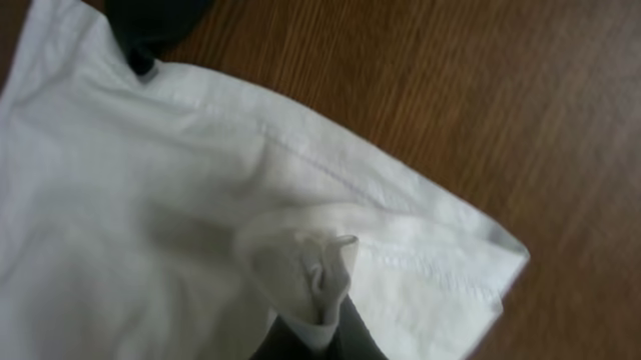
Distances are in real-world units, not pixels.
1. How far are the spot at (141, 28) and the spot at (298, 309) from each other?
Somewhere around 16.6 cm.
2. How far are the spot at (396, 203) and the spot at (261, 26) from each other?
Somewhere around 9.9 cm.
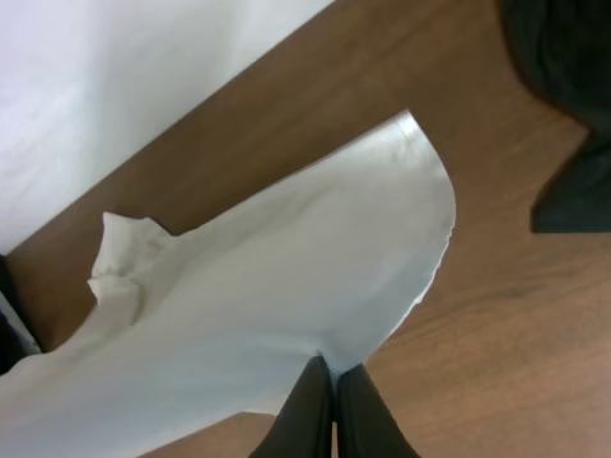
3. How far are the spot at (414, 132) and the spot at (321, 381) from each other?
Somewhere around 43.6 cm.
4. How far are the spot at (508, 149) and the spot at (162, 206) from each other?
Somewhere around 48.3 cm.
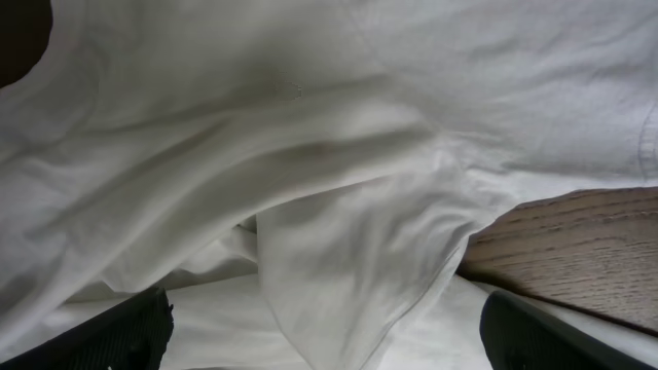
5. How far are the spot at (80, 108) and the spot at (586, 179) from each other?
Somewhere around 31.0 cm.
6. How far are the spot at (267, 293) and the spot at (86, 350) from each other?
Somewhere around 11.8 cm.
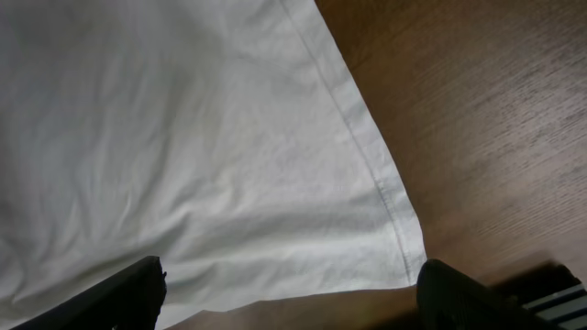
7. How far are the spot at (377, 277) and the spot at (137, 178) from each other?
Somewhere around 24.9 cm.
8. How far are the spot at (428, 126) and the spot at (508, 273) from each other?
Somewhere around 16.1 cm.
